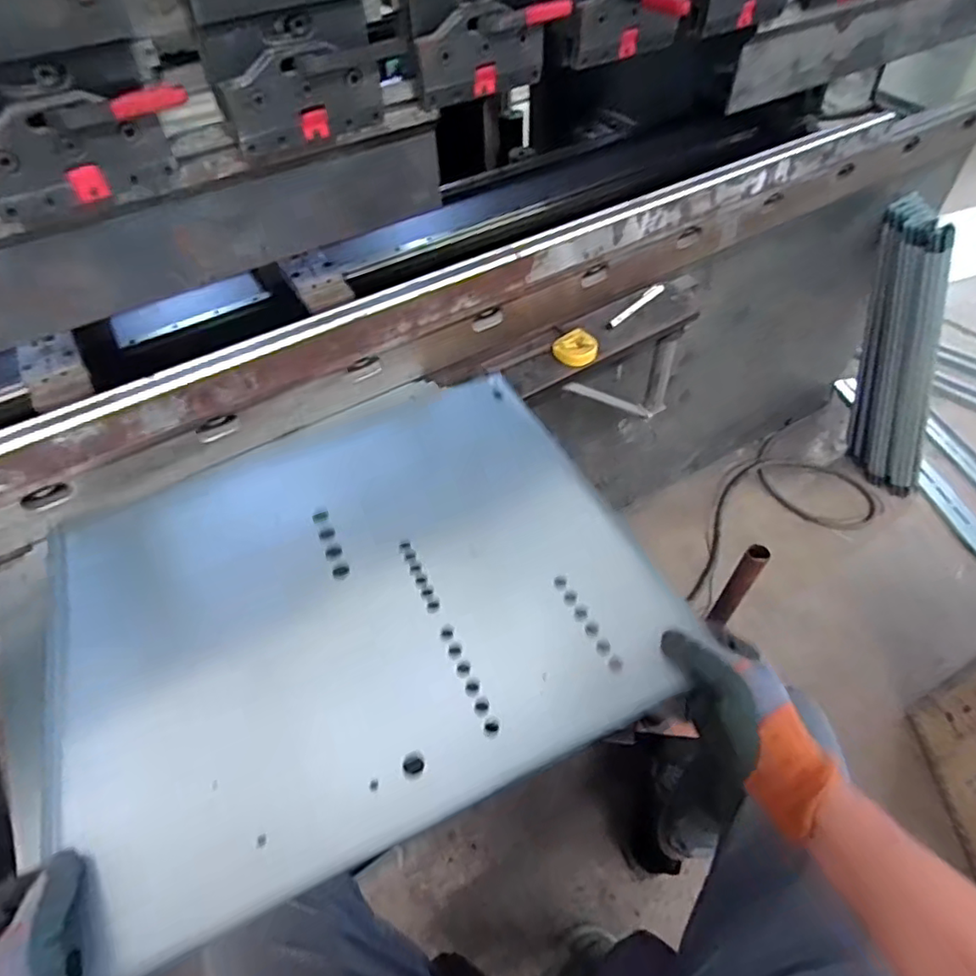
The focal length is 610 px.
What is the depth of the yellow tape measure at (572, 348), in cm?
95.1
